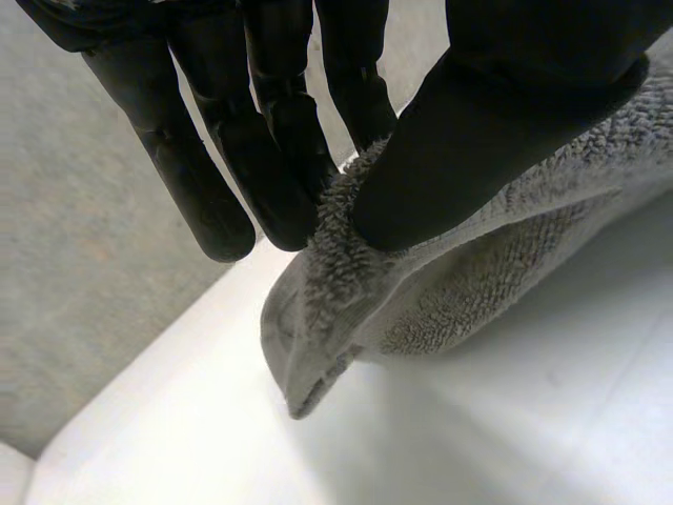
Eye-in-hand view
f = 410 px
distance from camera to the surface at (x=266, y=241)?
Approximately 0.638 m.
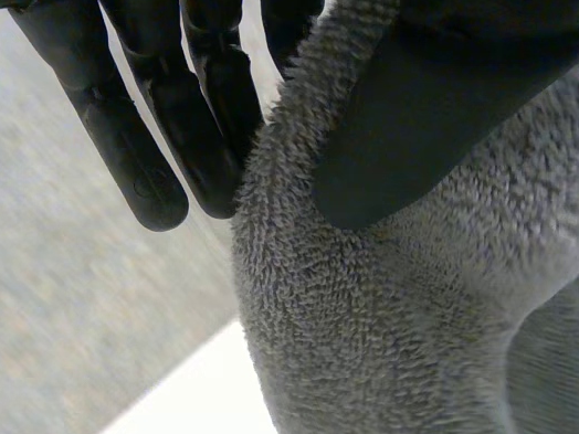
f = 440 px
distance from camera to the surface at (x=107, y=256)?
Approximately 0.605 m.
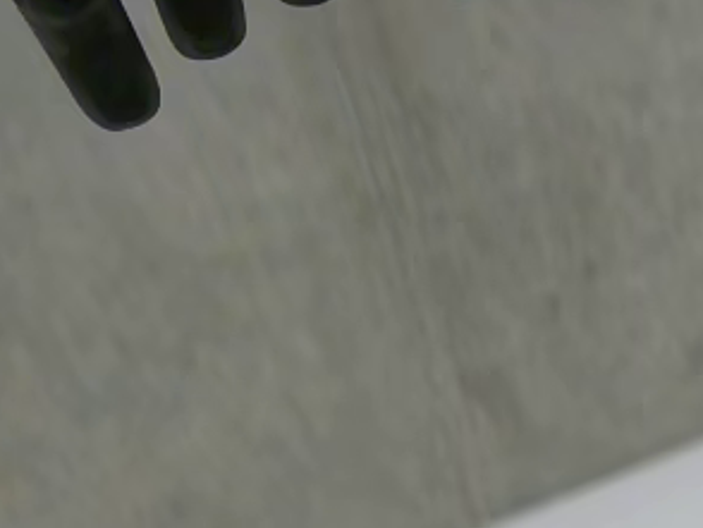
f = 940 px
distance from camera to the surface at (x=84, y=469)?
Approximately 0.645 m.
